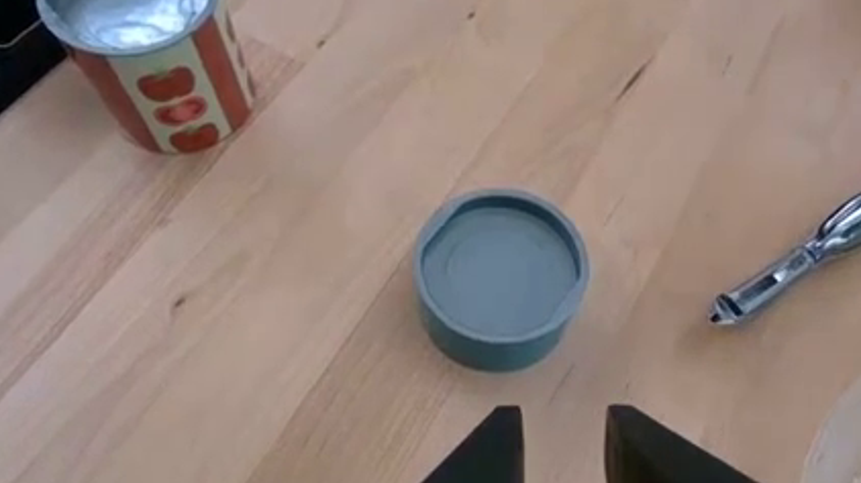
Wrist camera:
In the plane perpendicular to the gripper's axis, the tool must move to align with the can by 5.9 inches left and 3.1 inches up.
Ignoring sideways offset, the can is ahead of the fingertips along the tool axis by 7.0 inches.
